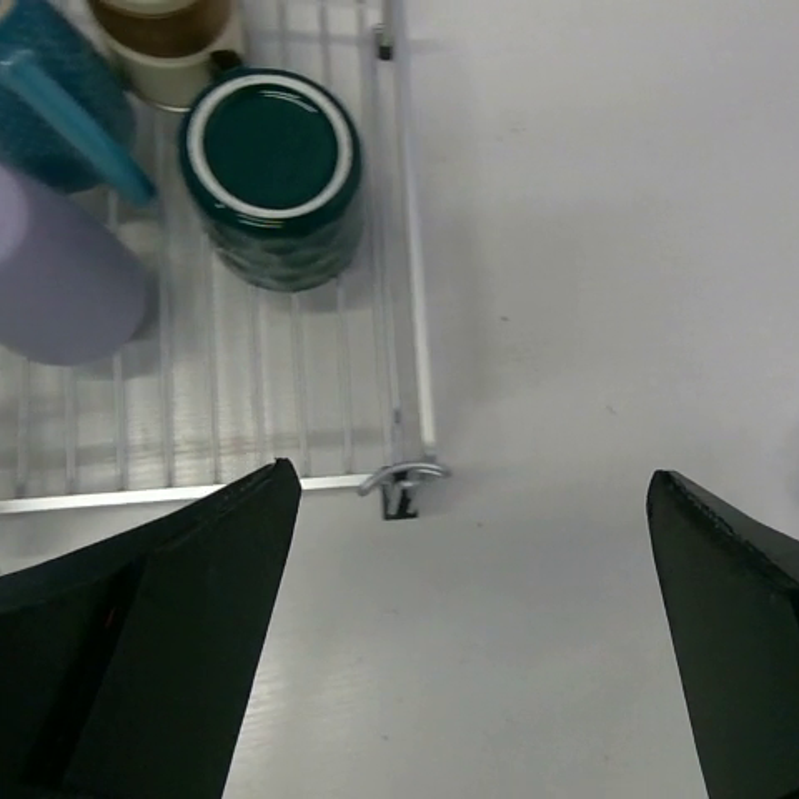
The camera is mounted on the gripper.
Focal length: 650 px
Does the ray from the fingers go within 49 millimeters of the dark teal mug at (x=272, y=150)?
No.
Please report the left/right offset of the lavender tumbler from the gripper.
Roughly 184 millimeters left.
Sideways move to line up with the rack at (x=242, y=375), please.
Maybe 155 millimeters left.
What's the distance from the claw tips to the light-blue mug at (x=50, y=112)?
roughly 270 millimeters
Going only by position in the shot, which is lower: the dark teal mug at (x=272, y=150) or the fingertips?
The fingertips are lower in the shot.
